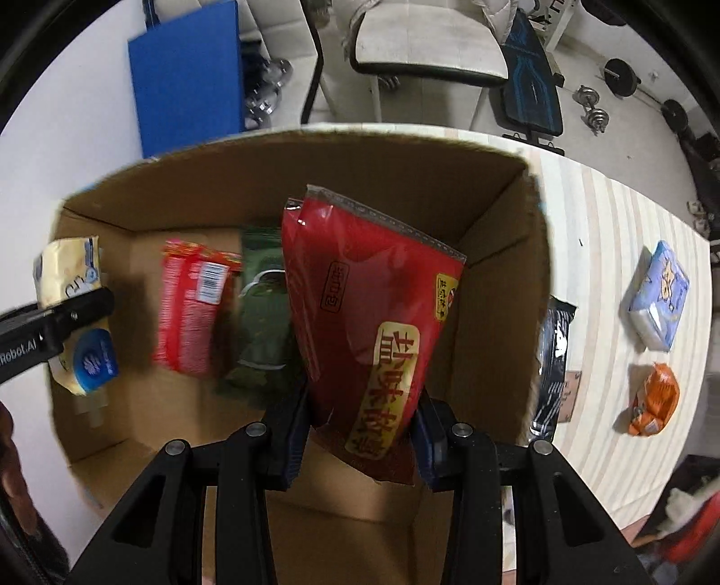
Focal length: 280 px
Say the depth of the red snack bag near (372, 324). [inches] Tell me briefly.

The depth of the red snack bag near (372, 324) is 3.1 in.

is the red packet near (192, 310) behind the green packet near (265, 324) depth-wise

Yes

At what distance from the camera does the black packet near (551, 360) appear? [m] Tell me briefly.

Relative to the camera, the black packet near (551, 360) sits at a depth of 0.166 m.

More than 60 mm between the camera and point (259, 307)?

Yes

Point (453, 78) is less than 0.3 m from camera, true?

No

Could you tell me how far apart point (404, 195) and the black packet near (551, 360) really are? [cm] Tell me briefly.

distance from point (404, 195) to the black packet near (551, 360) is roughly 15.8 cm

